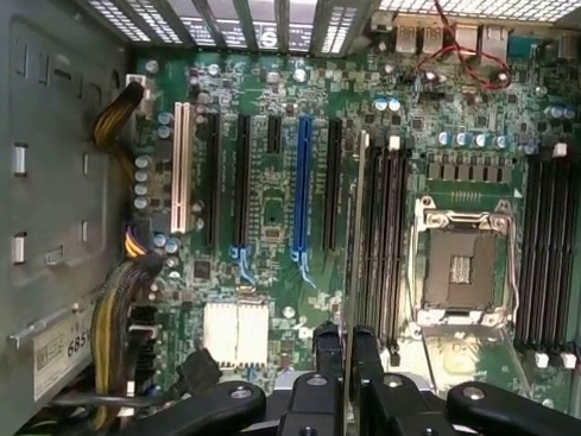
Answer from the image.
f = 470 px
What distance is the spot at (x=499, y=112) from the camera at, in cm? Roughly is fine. About 32cm.
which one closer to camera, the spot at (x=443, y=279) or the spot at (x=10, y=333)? The spot at (x=10, y=333).
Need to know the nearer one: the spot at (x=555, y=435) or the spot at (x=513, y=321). The spot at (x=555, y=435).
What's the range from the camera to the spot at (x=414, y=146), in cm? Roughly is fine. About 30cm.
